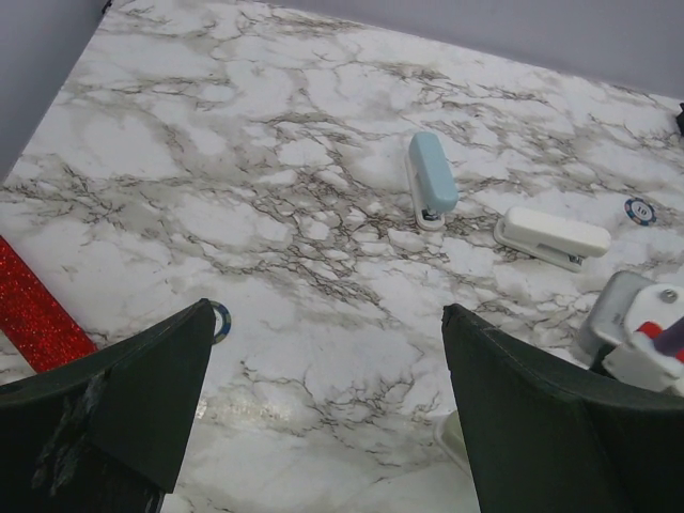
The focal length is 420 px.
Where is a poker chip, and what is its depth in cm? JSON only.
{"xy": [639, 211], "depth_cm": 50.6}
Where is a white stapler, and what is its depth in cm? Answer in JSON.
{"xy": [559, 241], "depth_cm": 41.3}
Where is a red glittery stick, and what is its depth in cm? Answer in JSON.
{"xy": [36, 325], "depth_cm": 30.1}
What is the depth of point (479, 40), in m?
0.596
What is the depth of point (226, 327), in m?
0.356
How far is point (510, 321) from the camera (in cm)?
40.7
